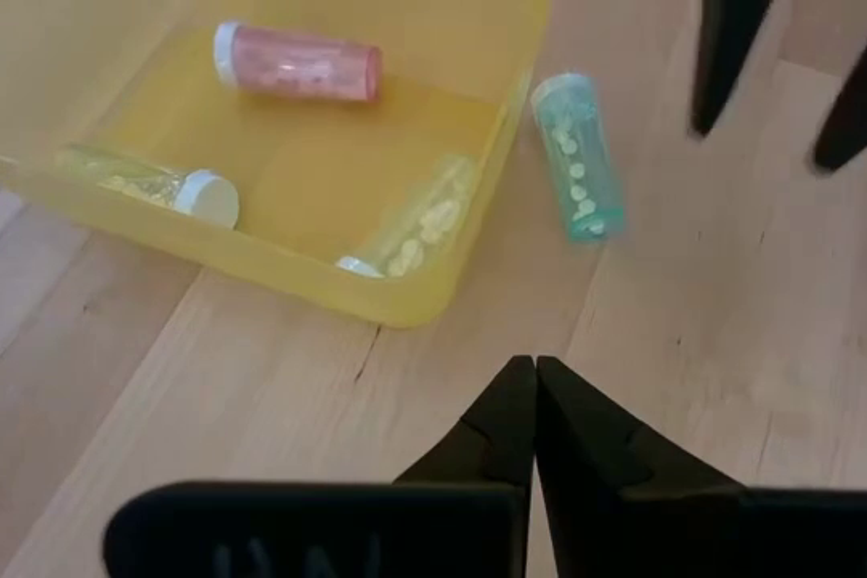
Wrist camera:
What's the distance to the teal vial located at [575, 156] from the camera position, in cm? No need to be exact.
21 cm
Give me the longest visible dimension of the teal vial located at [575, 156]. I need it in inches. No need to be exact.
3 in
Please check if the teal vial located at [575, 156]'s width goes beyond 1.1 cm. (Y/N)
Y
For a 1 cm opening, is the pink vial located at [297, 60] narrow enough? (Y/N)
N
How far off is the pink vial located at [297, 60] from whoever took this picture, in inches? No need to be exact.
8 in
